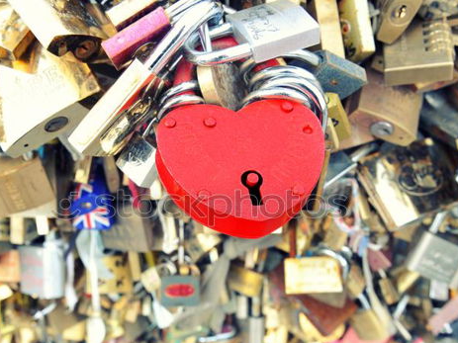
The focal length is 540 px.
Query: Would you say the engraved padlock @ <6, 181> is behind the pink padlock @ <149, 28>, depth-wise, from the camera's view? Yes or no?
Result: Yes.
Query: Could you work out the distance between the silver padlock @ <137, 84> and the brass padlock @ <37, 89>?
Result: About 2.3 inches.
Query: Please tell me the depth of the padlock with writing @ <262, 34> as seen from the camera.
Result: Depth: 9.1 inches.
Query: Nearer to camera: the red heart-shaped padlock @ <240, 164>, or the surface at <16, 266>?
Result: I'd say the red heart-shaped padlock @ <240, 164>.
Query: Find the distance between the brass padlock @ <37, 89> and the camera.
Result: 9.9 inches, roughly.
